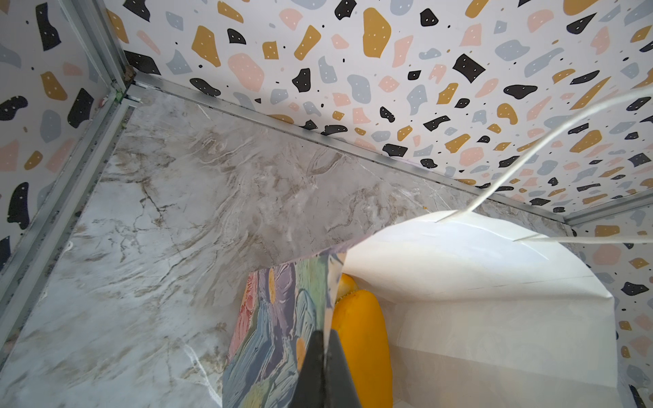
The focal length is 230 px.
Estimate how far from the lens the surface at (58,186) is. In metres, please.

0.320 m.

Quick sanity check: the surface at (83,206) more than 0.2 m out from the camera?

Yes.

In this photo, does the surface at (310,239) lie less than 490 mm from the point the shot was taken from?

Yes.

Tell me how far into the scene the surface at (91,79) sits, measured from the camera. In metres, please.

0.353 m.

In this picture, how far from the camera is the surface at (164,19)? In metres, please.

0.319 m.

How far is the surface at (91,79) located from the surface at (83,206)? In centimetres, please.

20.1 cm.

